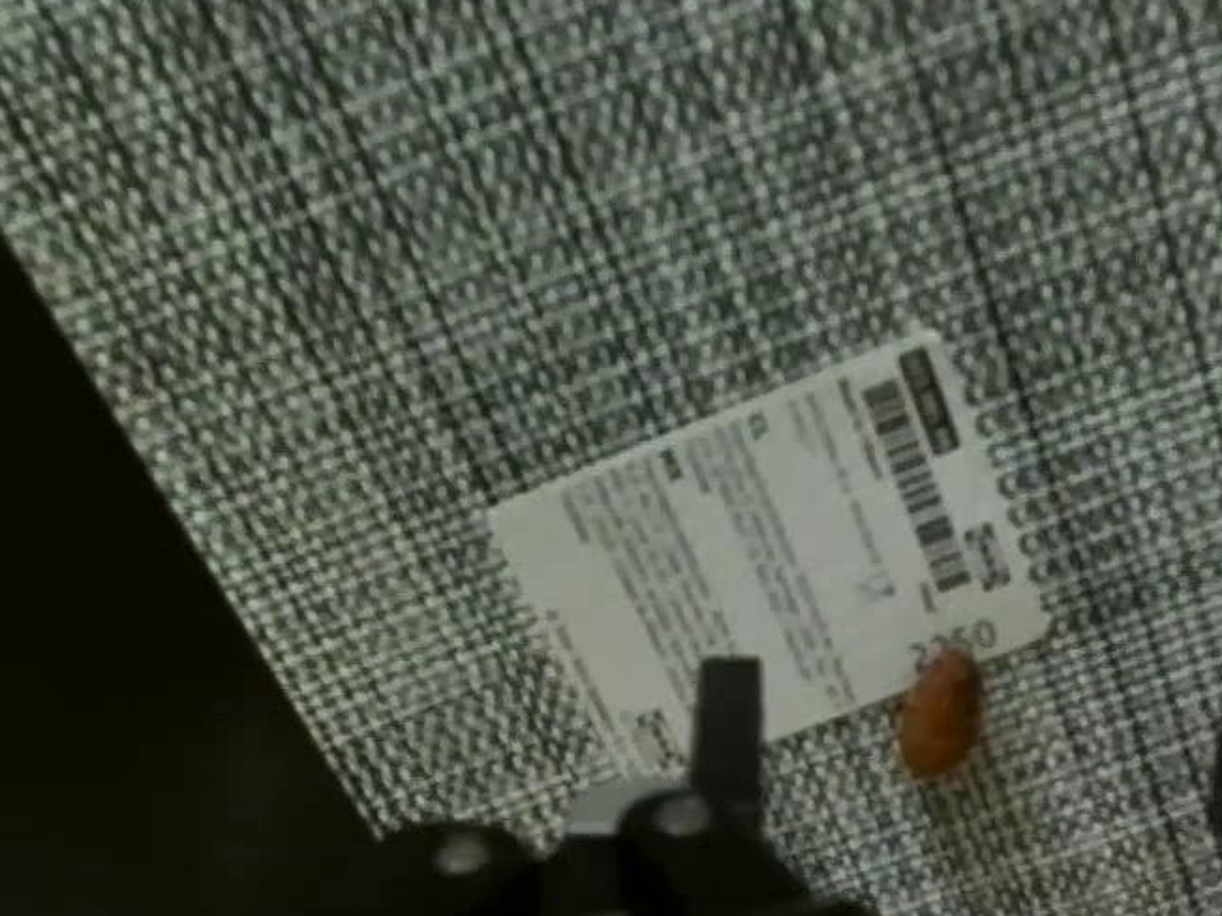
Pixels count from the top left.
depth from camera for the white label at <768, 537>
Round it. The depth is 7 in.
